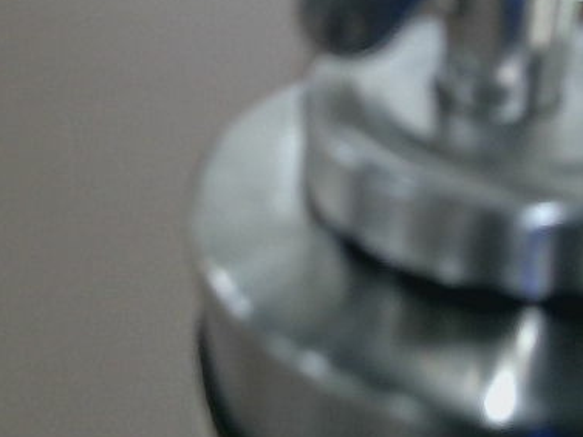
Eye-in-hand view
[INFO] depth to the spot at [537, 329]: 126 mm
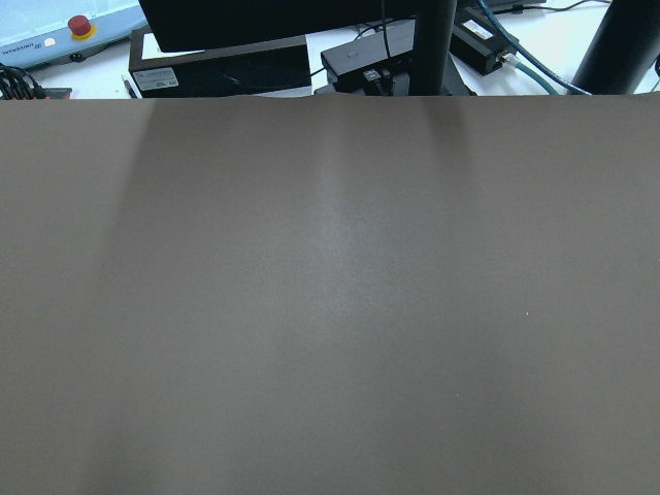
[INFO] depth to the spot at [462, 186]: 438 mm
